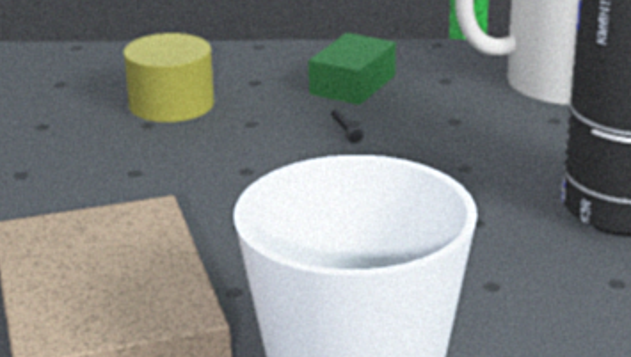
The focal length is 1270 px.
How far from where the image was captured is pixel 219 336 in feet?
1.68

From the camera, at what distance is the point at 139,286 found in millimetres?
538

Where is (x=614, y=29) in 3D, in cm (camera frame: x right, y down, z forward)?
(13.3, -6.7, 56.0)

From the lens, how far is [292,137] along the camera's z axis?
2.336 feet

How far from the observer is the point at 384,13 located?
2962 millimetres

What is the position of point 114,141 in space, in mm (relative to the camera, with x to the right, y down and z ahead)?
(-110, -20, 711)

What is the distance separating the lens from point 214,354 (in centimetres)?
51.4

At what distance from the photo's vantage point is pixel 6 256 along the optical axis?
1.842ft

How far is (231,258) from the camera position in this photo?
23.62 inches

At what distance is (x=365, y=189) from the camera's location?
501 mm

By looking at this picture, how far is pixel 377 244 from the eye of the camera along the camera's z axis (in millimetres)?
508

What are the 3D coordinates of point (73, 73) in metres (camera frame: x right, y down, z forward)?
(-0.147, -0.064, 0.795)
